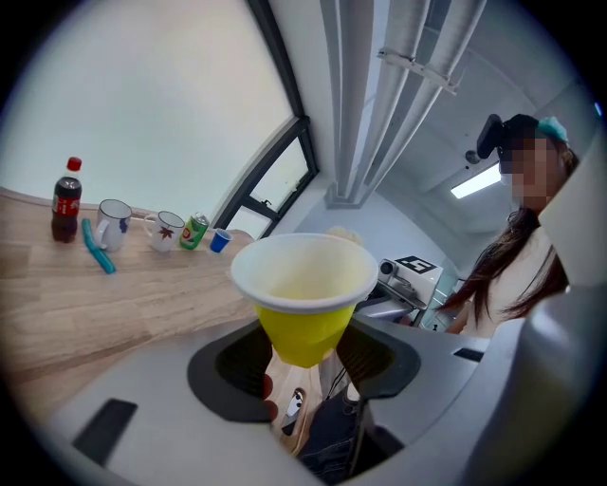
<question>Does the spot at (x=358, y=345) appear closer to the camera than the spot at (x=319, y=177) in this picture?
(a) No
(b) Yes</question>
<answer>b</answer>
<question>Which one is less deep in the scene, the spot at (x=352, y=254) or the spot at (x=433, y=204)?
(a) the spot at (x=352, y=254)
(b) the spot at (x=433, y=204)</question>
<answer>a</answer>
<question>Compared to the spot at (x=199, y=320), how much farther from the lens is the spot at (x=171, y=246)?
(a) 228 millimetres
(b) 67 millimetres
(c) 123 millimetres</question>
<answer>b</answer>
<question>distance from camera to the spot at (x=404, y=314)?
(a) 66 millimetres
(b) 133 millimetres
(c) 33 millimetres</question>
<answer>b</answer>
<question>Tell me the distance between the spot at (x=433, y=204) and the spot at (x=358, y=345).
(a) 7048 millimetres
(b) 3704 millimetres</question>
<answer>b</answer>
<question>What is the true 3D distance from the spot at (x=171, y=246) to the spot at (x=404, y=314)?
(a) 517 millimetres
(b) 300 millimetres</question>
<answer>a</answer>
